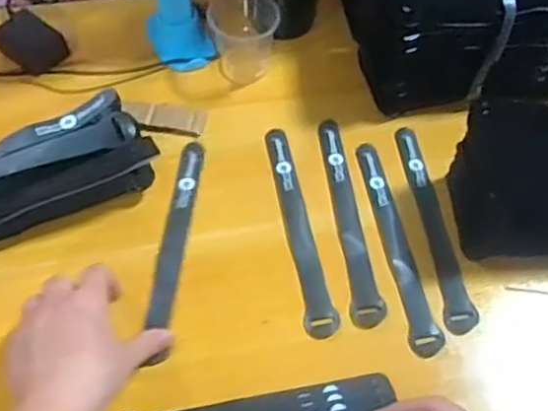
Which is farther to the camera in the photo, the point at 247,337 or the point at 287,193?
the point at 287,193

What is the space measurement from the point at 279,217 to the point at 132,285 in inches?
5.21

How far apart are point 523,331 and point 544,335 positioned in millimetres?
18

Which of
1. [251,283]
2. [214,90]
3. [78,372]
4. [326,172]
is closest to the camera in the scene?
[78,372]

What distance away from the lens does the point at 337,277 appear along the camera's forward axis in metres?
0.51

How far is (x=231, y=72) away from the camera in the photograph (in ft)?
2.09

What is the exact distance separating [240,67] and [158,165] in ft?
0.48

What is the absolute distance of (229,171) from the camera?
0.57 m

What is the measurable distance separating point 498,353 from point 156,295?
273 millimetres

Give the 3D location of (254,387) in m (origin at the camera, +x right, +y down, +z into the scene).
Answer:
(-0.014, 0.134, 0.467)

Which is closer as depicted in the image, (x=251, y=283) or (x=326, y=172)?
(x=251, y=283)

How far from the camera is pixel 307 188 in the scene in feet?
1.83

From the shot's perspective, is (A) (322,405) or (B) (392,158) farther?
(B) (392,158)

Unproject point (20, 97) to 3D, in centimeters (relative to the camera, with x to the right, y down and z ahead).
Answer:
(-24.2, -10.3, 62.7)

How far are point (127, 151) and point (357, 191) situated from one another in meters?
0.20

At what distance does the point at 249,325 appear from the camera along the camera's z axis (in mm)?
490

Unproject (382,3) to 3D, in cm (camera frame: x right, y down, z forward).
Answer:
(9.7, -17.9, 56.2)

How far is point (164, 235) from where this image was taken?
1.746 ft

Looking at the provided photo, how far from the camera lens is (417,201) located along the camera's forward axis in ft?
1.80

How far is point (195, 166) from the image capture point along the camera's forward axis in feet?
1.87

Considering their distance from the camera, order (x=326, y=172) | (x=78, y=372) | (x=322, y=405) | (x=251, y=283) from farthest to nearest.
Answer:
(x=326, y=172)
(x=251, y=283)
(x=322, y=405)
(x=78, y=372)

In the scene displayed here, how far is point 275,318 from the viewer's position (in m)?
0.49

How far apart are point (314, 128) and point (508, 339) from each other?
9.94 inches
